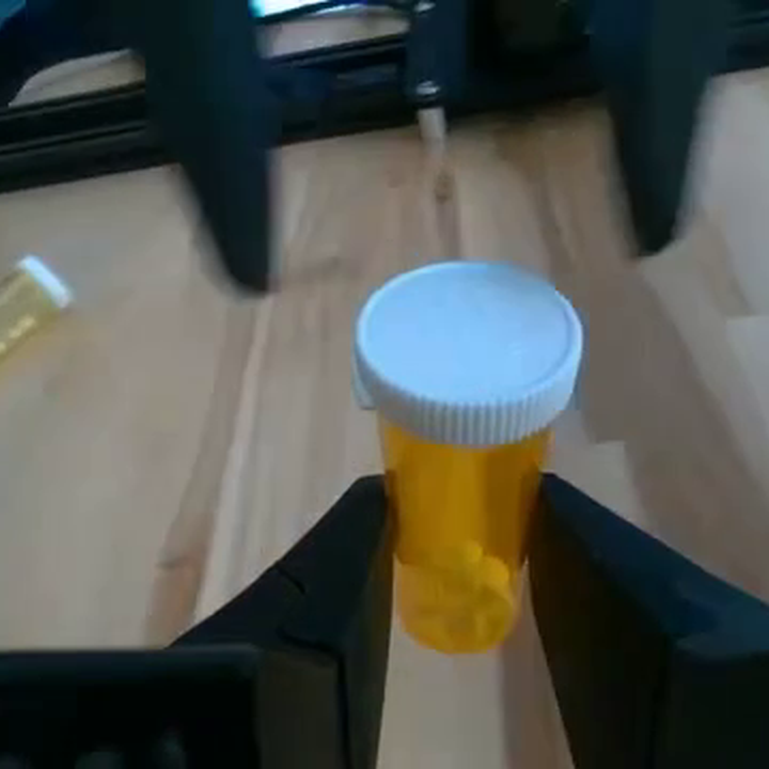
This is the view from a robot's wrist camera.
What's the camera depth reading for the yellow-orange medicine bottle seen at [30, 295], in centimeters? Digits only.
30.3
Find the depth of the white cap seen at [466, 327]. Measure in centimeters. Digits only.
8.5
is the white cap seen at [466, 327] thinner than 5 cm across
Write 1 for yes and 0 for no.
1
